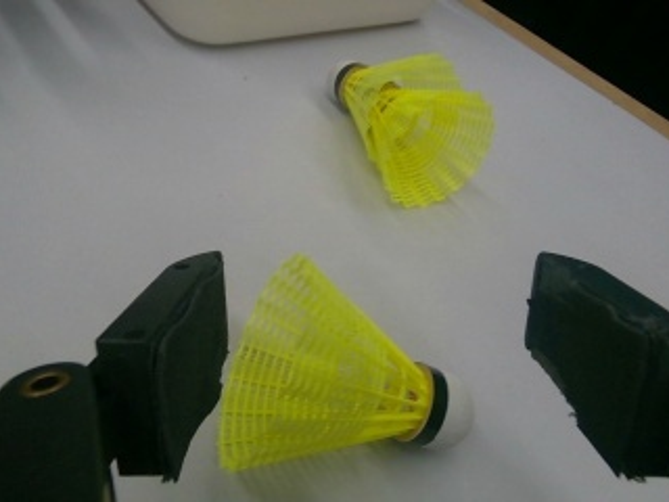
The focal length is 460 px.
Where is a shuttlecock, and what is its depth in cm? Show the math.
Location: (327, 392)
Endpoints: (328, 281), (347, 443)
Size in pixels = √((347 - 328)² + (443 - 281)²) = 163 px
Real size ≈ 4.7 cm
Depth = focal length · real size / size in pixels = 460 · 4.7 / 163 = 13.3 cm
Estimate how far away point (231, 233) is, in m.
0.202
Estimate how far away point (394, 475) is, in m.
0.152
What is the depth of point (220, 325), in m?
0.093
